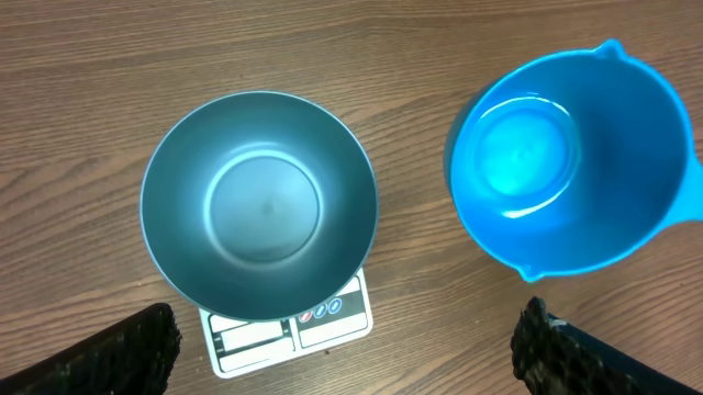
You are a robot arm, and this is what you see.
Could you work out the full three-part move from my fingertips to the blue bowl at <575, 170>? Right by 0.109 m, up by 0.009 m, forward by 0.090 m
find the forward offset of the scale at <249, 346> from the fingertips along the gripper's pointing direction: 0.160 m
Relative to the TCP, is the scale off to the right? No
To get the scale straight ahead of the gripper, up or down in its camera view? Down
